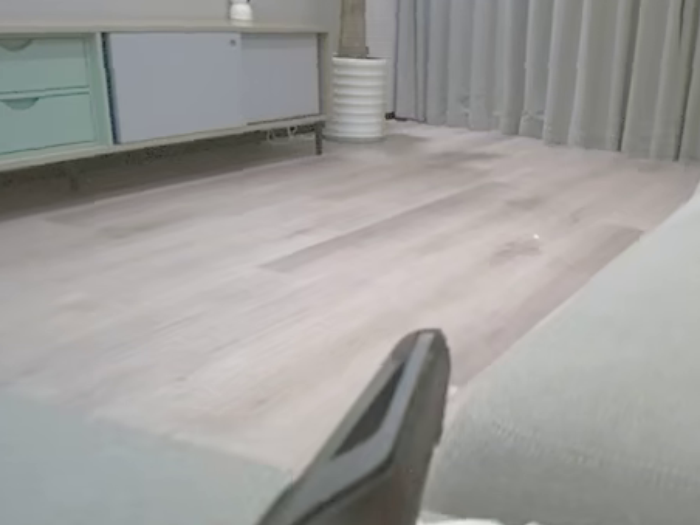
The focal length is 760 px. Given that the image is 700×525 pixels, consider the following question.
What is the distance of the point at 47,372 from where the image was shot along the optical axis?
1.478m

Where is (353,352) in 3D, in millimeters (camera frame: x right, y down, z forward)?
(10, 170, 1502)

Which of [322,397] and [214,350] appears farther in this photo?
[214,350]

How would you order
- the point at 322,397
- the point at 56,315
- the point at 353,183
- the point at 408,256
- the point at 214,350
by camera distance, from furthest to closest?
the point at 353,183 → the point at 408,256 → the point at 56,315 → the point at 214,350 → the point at 322,397

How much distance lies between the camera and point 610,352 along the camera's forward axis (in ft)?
2.079

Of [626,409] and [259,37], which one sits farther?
[259,37]

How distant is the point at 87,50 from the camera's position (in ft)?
7.929

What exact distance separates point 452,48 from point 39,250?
2.521m

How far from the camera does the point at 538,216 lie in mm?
2438

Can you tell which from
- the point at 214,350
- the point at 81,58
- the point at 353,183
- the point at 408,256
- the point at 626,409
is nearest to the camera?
the point at 626,409

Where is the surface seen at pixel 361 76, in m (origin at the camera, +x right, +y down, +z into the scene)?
(0.060, -0.806, 3.486)

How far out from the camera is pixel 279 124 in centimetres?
306.1

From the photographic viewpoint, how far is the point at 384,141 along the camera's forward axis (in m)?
3.666

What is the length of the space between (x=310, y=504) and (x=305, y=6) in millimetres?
3744

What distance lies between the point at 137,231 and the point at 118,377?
34.22 inches

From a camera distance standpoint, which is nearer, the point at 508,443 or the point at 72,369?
the point at 508,443

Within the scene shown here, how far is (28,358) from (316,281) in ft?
1.941

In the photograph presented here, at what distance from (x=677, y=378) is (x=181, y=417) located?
88.8cm

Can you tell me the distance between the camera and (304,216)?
242.4 cm

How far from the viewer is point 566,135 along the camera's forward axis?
377.0 cm

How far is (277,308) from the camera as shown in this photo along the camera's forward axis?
171.8 cm

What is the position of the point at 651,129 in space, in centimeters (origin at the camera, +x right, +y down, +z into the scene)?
(141.6, -65.8, 349.6)

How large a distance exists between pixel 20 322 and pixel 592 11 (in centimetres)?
284.5
